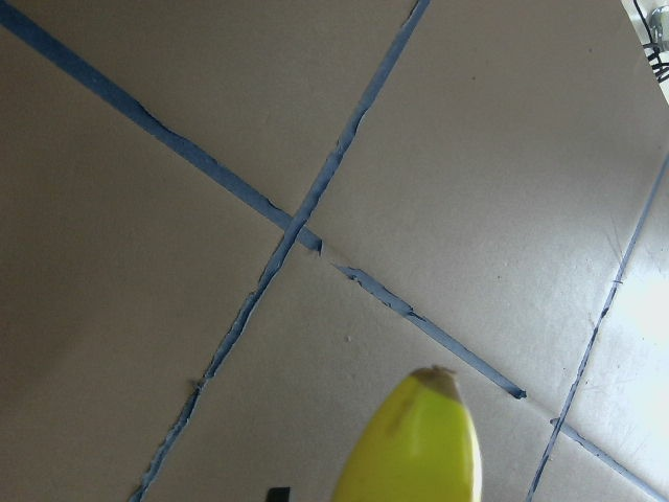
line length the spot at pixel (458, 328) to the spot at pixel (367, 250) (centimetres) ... 12.2
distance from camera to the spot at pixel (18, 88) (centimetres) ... 21.7
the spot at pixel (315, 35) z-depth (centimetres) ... 30.0
